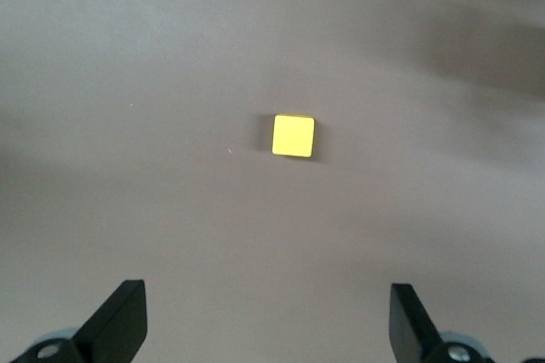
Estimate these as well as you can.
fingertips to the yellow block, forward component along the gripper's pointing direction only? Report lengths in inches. approx. 14.3in
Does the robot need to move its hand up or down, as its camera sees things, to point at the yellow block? up
